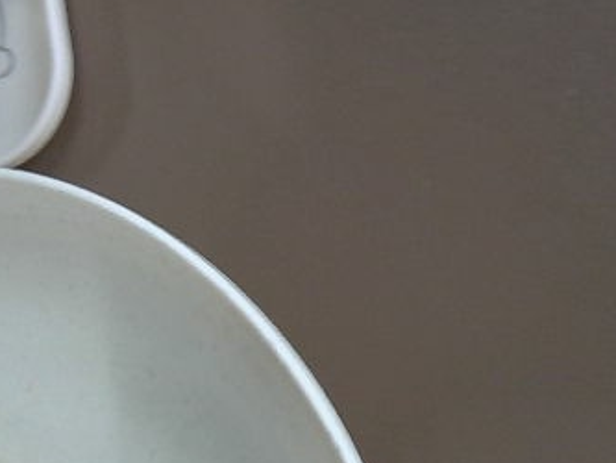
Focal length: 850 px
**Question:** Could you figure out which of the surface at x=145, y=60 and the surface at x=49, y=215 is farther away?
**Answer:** It would be the surface at x=145, y=60.

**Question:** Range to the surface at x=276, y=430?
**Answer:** Around 166 millimetres.

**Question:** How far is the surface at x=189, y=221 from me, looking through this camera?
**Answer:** I'd say 268 millimetres.

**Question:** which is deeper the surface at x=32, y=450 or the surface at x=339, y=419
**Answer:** The surface at x=339, y=419 is deeper.

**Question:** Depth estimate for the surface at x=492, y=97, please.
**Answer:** It's about 236 millimetres away.

